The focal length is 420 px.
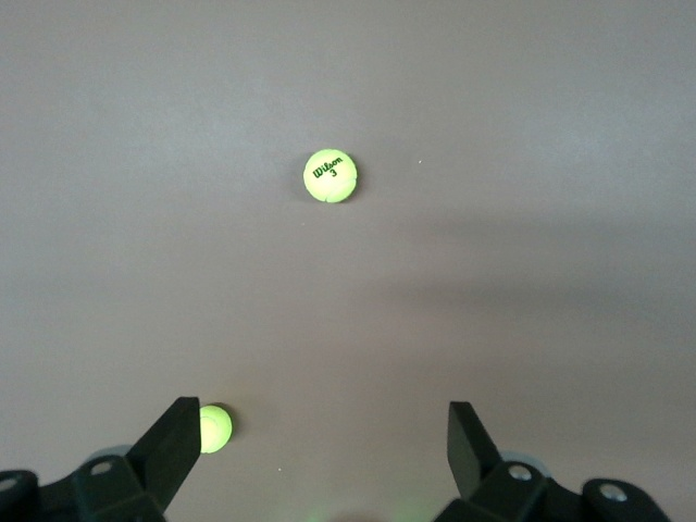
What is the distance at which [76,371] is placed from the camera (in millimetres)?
657

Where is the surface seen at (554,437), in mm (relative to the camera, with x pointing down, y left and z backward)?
(269, -317, -654)

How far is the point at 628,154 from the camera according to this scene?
0.565m

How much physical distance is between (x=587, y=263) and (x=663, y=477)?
0.379 metres

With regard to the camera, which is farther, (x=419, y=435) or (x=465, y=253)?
(x=419, y=435)

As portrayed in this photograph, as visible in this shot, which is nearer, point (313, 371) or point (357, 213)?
point (357, 213)

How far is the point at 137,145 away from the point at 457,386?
0.582 m

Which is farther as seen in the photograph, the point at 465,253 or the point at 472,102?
the point at 465,253

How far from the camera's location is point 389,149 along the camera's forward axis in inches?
22.60

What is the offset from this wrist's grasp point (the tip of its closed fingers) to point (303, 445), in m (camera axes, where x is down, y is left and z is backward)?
(0.225, 0.065, -0.507)

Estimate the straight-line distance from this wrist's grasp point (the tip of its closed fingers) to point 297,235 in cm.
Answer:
45.6

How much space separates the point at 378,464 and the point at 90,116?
26.39 inches

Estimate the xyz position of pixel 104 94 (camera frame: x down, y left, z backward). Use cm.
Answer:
(-23.4, 33.6, -57.0)

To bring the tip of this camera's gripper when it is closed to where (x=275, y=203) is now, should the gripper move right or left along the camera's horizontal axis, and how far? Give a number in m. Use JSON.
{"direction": "left", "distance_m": 0.096}

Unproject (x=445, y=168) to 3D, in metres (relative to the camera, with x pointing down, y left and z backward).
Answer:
(-0.134, -0.129, -0.576)

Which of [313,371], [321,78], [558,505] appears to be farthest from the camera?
[313,371]

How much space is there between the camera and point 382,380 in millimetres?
644

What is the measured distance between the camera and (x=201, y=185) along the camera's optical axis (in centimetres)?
59.2

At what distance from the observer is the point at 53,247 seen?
61.7 centimetres

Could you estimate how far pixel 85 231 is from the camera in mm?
611

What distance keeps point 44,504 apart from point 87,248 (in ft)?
2.002

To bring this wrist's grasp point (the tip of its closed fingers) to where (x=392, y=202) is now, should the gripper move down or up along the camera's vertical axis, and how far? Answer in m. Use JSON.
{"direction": "up", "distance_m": 0.150}

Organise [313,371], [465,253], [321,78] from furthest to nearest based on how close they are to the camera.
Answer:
[313,371] > [465,253] > [321,78]

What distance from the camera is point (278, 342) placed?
2.088ft

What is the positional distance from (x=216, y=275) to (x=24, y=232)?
29.0 centimetres

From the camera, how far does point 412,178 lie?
58.1 centimetres

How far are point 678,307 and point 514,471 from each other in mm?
661
